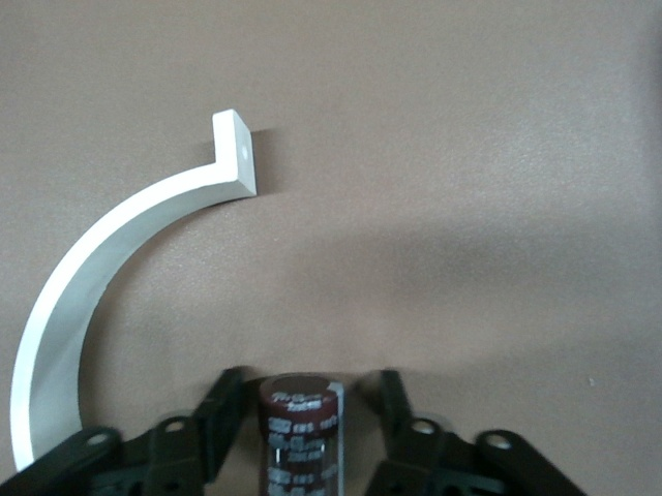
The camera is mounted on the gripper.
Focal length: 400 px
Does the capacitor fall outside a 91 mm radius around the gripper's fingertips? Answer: no
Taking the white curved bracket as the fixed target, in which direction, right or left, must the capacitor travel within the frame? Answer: left
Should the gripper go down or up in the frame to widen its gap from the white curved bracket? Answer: down
